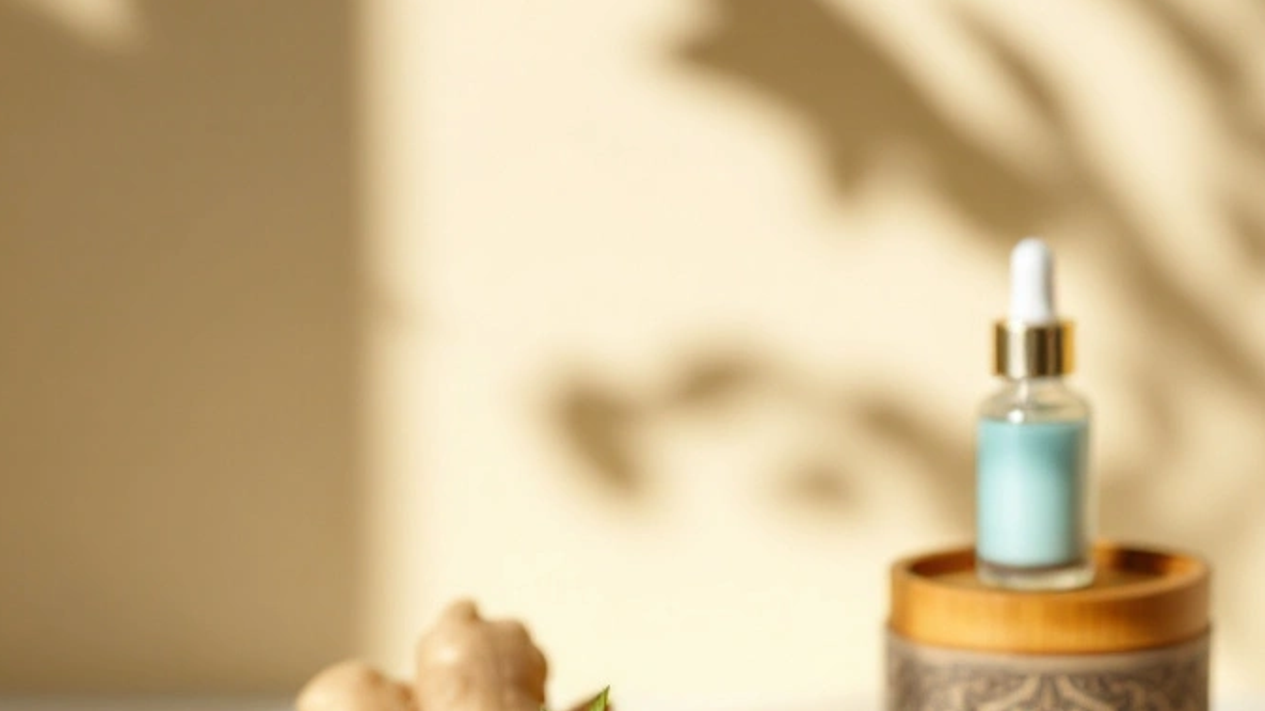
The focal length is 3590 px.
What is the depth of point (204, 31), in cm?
116.0
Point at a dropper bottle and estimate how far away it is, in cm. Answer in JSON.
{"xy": [1032, 444], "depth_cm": 100.2}
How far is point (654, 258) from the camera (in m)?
1.174
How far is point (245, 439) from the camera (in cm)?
119.2
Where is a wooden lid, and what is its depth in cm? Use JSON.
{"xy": [1053, 619], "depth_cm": 98.8}
